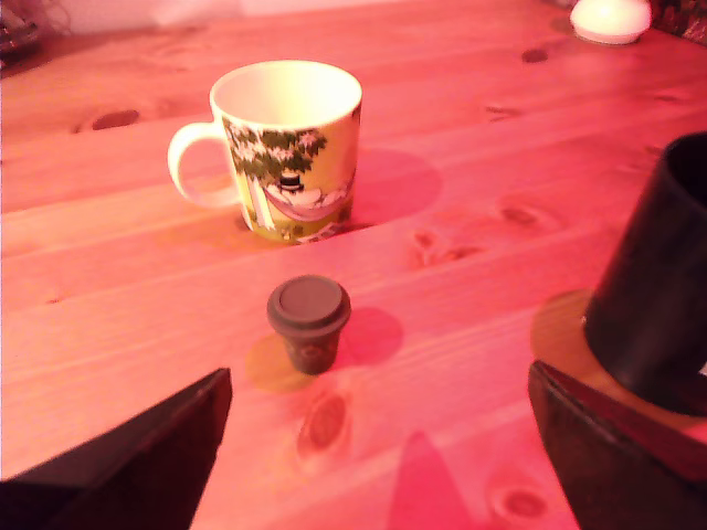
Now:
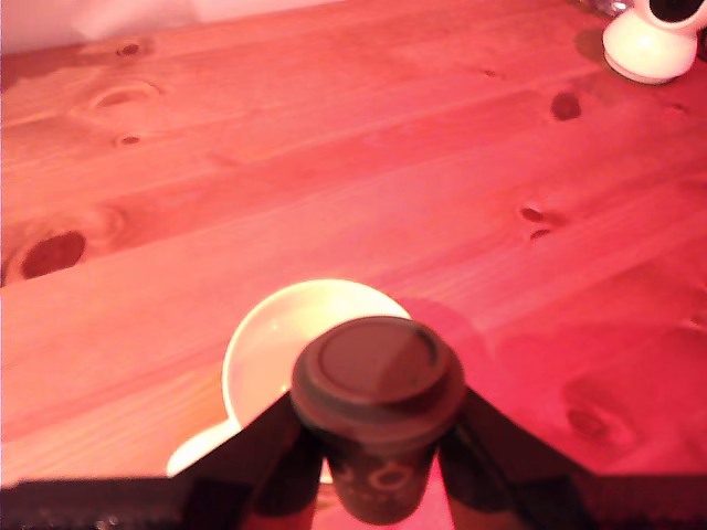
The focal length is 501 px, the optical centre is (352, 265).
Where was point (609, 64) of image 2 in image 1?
[577, 34]
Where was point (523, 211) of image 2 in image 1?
[486, 107]
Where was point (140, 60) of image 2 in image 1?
[197, 33]
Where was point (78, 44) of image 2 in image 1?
[154, 26]
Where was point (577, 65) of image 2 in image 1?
[548, 35]
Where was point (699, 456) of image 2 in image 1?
[621, 239]
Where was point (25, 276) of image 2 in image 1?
[94, 128]
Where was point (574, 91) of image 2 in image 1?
[543, 48]
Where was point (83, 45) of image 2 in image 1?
[157, 27]
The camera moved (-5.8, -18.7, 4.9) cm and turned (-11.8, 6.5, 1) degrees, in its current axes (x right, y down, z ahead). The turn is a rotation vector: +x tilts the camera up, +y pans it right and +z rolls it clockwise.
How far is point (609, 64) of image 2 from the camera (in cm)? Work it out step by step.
Match in image 1: (577, 34)
Lens distortion: small
Corrected for the turn = (577, 34) rotated by (11.8, -6.5, -1) degrees = (530, -95)
Shift in y = -95 - 64 = -159 px
Pixels from centre = -95 - 265 = -360 px
Depth = (focal length · move down - pixels from centre · move ahead) / shift = (501 · (-18.7) - (-360) · 4.9) / (-159) = (-9368.7 - (-1764)) / (-159) = -7604.7 / (-159) = 47.8 cm
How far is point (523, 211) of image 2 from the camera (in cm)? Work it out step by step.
Match in image 1: (486, 107)
Lens distortion: small
Corrected for the turn = (486, 107) rotated by (11.8, -6.5, -1) degrees = (432, -13)
Shift in y = -13 - 211 = -224 px
Pixels from centre = -13 - 265 = -278 px
Depth = (focal length · move down - pixels from centre · move ahead) / shift = (501 · (-18.7) - (-278) · 4.9) / (-224) = (-9368.7 - (-1362.2)) / (-224) = -8006.5 / (-224) = 35.7 cm
